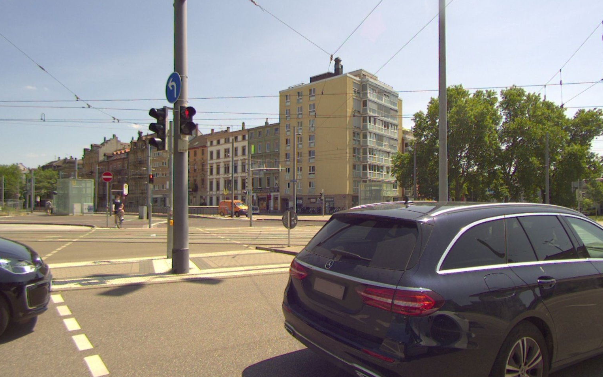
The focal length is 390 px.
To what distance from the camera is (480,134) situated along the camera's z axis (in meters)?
56.7

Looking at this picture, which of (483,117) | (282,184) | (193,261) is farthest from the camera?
(282,184)

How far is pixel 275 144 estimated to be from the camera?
7582 cm

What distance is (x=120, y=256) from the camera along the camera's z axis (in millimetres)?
10203

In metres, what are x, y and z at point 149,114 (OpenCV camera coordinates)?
(-2.97, -1.38, 7.52)

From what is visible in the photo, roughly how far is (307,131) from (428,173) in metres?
23.2

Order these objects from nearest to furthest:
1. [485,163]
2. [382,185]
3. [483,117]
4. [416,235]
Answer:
[416,235], [382,185], [483,117], [485,163]

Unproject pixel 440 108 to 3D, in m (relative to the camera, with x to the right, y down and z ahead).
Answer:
(3.98, -2.21, 11.31)

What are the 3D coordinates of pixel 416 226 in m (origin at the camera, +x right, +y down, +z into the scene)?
(0.79, 0.25, 2.69)

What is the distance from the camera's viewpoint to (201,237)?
15.4 m

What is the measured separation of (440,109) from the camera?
1131 centimetres

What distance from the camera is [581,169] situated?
63575mm

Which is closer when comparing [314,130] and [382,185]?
[382,185]

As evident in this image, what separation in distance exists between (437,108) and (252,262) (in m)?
6.84

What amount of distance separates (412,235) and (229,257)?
25.1 ft

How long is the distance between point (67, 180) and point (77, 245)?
38401 mm

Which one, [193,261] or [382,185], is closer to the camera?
[193,261]

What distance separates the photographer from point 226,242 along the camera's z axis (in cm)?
1348

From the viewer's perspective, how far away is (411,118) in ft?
224

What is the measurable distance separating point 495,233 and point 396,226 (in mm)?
892

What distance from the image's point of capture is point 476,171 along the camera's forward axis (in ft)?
233

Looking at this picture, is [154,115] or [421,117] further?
[421,117]

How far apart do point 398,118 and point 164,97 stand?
7744 centimetres
